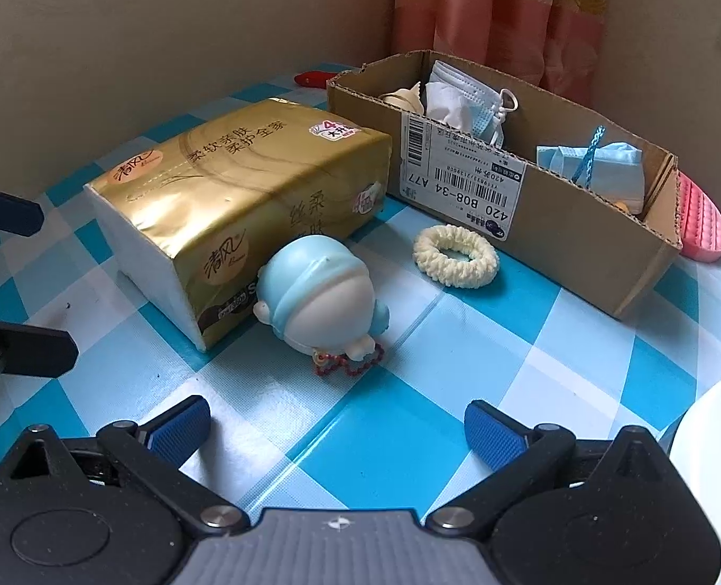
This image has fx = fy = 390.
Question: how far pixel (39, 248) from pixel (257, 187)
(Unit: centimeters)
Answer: about 19.7 cm

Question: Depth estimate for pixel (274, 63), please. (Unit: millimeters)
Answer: about 421 mm

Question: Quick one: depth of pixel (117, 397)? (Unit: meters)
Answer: about 0.147 m

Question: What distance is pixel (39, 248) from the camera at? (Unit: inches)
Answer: about 8.3 in

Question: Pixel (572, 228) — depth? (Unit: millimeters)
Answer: about 183 mm

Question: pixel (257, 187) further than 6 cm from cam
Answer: yes

